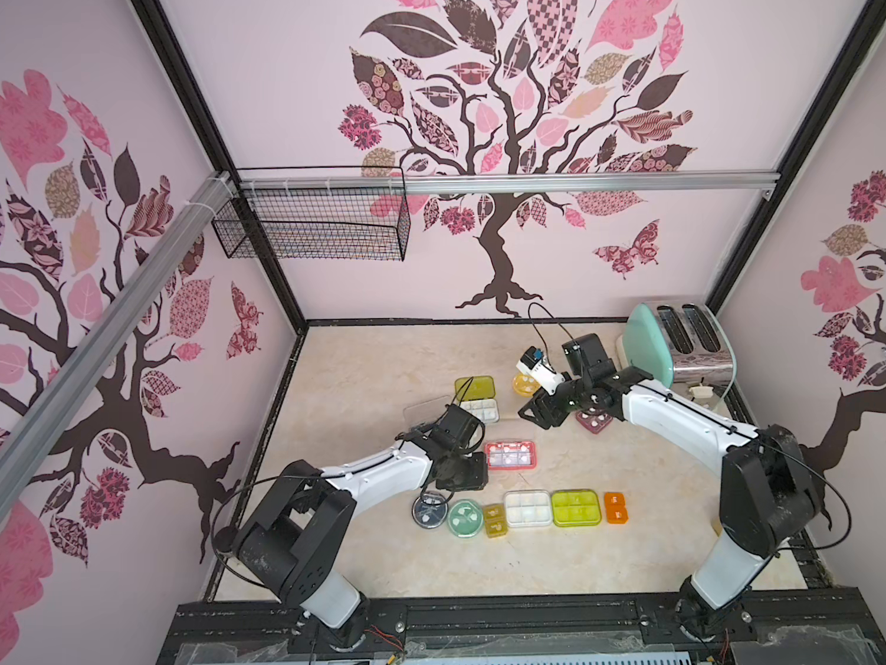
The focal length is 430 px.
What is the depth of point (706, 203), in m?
1.03
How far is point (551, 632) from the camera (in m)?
0.75
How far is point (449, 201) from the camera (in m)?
1.00
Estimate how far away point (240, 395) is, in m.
0.99
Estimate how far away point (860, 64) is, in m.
0.77
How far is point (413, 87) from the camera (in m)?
0.81
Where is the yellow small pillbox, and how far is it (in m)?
(496, 524), 0.845 m
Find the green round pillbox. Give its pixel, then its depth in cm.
(465, 517), 86.4 cm
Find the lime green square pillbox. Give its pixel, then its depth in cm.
(570, 507), 88.1 cm
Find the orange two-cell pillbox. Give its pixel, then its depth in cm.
(617, 512), 86.4 cm
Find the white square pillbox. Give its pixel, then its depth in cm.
(526, 507), 87.9 cm
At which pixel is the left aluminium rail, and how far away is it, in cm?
(218, 187), 85.1 cm
